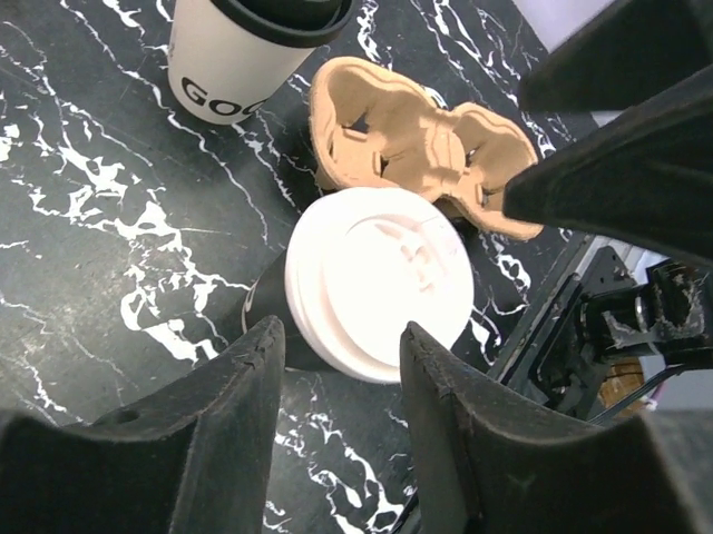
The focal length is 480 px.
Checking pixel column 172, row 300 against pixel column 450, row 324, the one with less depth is pixel column 450, row 324.
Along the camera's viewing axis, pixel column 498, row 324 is 40.4 centimetres out.
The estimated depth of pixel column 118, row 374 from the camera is 24.7 centimetres.
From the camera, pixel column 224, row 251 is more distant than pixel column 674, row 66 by 14.5 centimetres.
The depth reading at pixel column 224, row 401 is 8.3 centimetres.
